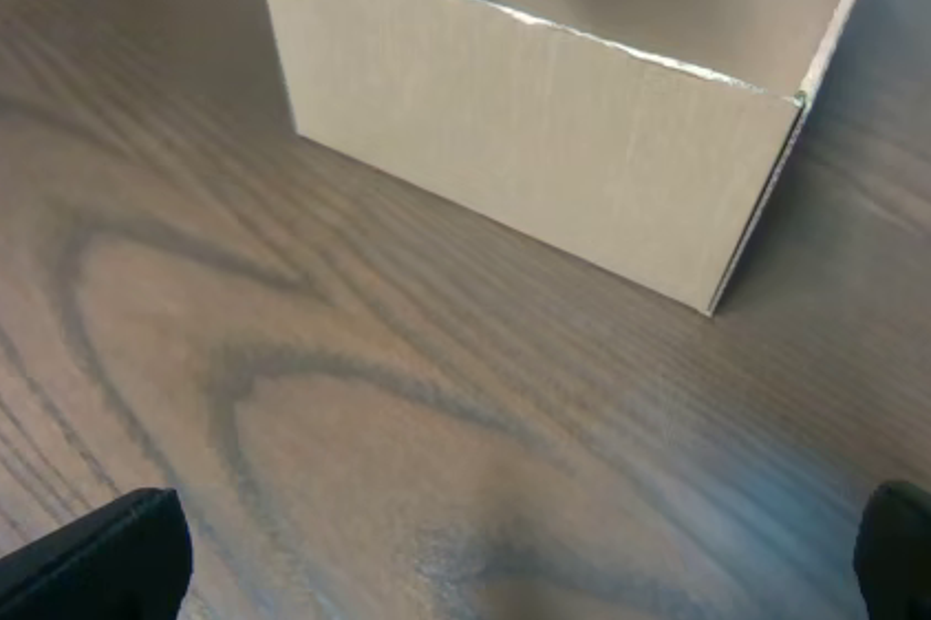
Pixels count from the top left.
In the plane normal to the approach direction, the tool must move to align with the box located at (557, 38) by 0.5 inches right and 1.8 inches up.
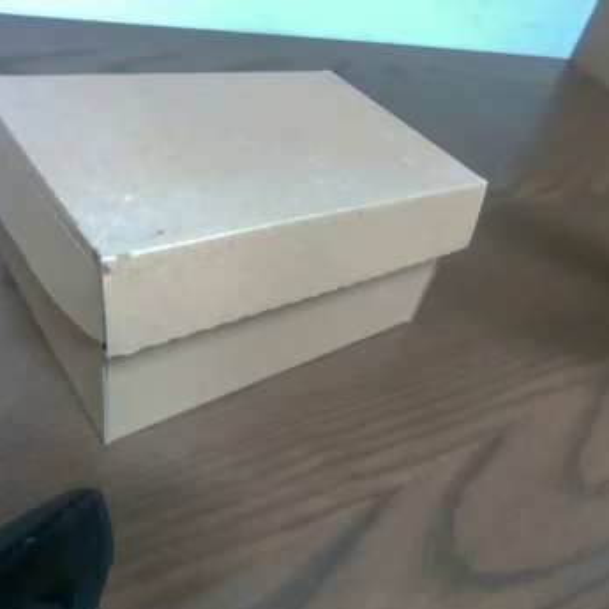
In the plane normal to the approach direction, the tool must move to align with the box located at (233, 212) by 1.9 inches left and 0.6 inches up.
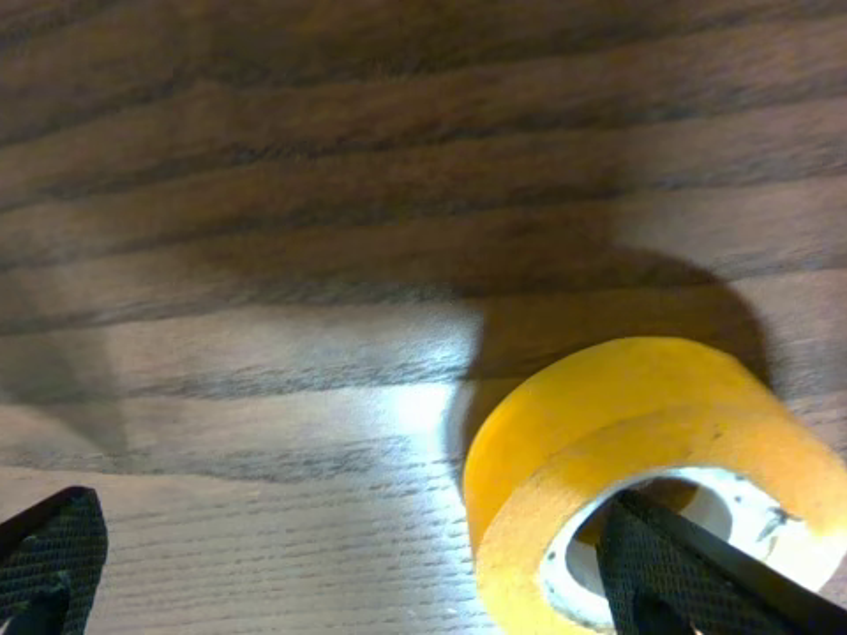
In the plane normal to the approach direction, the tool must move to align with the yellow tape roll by 1.6 inches right and 1.1 inches up.
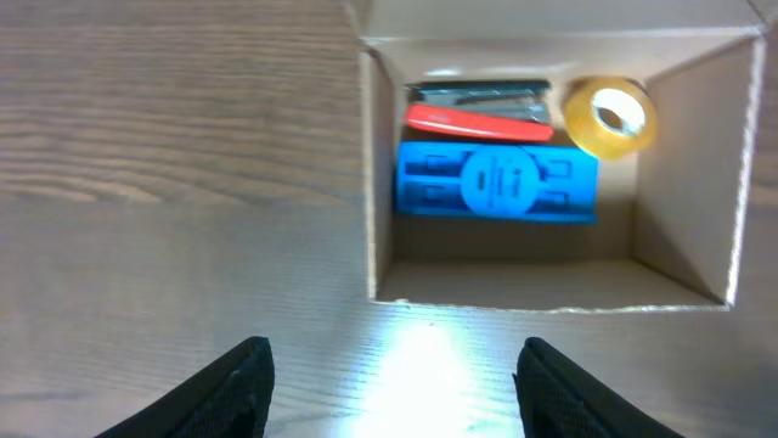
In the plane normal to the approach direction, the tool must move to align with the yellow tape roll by 5.6 inches right and 1.3 inches up.
